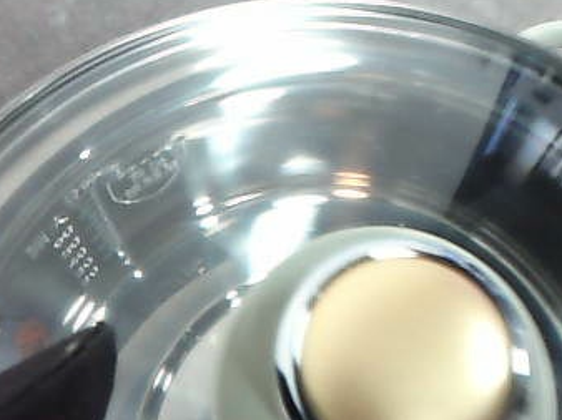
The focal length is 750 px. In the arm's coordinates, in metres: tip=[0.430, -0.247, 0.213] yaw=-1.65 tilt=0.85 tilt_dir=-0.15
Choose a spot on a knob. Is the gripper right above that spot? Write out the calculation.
Knob: at (393, 407)
Going straight down, the gripper lands at: (368, 347)
Gap right in the picture ≈ 0.004 m
Gap up in the picture ≈ -0.011 m
Picture right, in the arm's axes = (cos(yaw), sin(yaw)) = (cos(-1.65), sin(-1.65)) = (-0.079, -0.997)
Picture up, in the arm's axes = (-sin(yaw), cos(yaw)) = (0.997, -0.079)
Move = gap right × picture right + gap up × picture up = 0.004 × (-0.079, -0.997) + (-0.011) × (0.997, -0.079) = (-0.011, -0.003) m
New position = tip + move = (0.430, -0.247) + (-0.011, -0.003) = (0.419, -0.250) m
Distance to move = √((-0.011)² + (-0.003)²) = 0.011 m
Lined up (within 0.02 m)? 0.011 < 0.02, so yes
